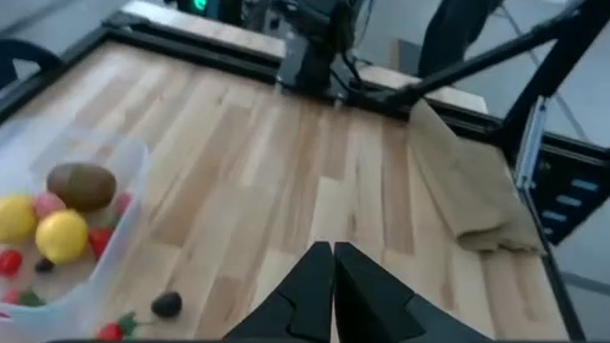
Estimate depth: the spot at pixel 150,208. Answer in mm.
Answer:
444
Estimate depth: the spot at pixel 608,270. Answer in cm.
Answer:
187.0
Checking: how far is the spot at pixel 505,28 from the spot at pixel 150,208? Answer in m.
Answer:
3.429
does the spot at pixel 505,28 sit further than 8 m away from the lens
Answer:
No.
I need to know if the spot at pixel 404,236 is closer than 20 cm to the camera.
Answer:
No.
